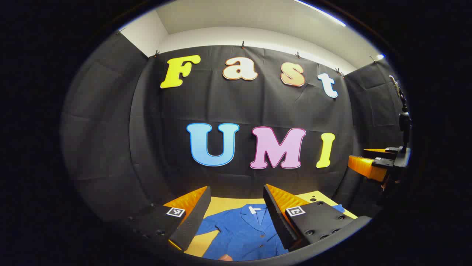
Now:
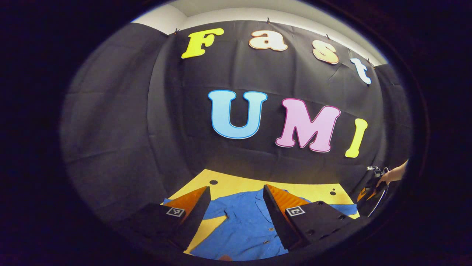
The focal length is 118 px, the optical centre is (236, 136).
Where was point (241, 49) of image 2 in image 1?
[215, 79]
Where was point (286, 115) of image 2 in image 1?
[256, 142]
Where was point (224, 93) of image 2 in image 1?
[201, 126]
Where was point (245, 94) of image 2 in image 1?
[220, 126]
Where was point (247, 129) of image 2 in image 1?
[223, 157]
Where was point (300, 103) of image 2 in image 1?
[268, 130]
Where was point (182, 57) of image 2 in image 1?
[161, 86]
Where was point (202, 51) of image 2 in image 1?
[180, 81]
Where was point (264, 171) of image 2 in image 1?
[244, 191]
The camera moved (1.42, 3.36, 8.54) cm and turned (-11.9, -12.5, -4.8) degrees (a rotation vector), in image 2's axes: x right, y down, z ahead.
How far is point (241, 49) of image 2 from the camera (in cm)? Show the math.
Match in image 1: (215, 79)
Lens distortion: too large to triangulate
Estimated depth ≈ 49.1 cm
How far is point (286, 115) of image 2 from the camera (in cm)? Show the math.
Match in image 1: (256, 142)
Lens distortion: too large to triangulate
Estimated depth ≈ 55.1 cm
